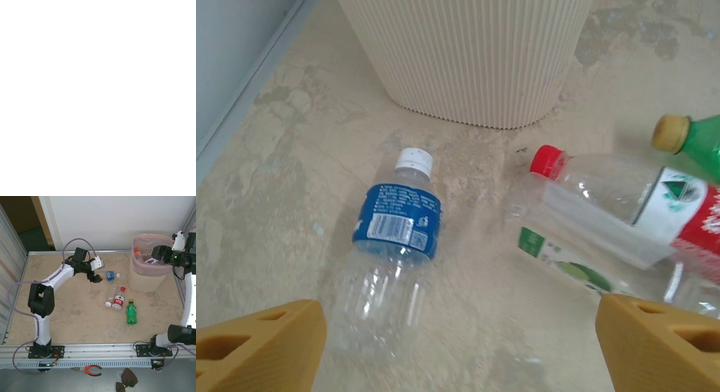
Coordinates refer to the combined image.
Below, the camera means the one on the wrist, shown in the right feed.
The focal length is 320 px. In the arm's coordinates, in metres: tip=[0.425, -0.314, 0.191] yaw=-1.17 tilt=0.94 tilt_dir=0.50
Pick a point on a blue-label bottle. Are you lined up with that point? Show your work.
Blue-label bottle: pixel (394, 245)
Spot straight below the gripper: (487, 339)
Gap right in the image: about -0.059 m
Gap up in the image: about 0.056 m
Image right, in the arm's axes = (cos(yaw), sin(yaw)) = (cos(-1.17), sin(-1.17)) = (0.390, -0.921)
Image up, in the arm's axes = (-sin(yaw), cos(yaw)) = (0.921, 0.390)
Move = gap right * image right + gap up * image up = -0.059 * (0.390, -0.921) + 0.056 * (0.921, 0.390) = (0.029, 0.076) m
New position = tip + move = (0.425, -0.314) + (0.029, 0.076) = (0.454, -0.238) m
Distance to move = sqrt(0.029^2 + 0.076^2) = 0.081 m
Lined up (within 0.02 m)? 0.081 >= 0.02, so no
